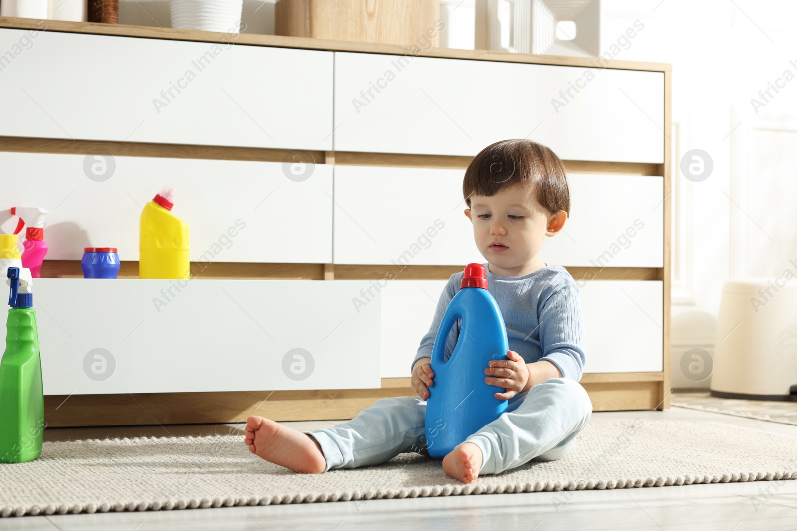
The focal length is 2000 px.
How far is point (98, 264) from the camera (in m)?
3.262
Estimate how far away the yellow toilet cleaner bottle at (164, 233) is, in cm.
330.2
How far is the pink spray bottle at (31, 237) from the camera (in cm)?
326.9
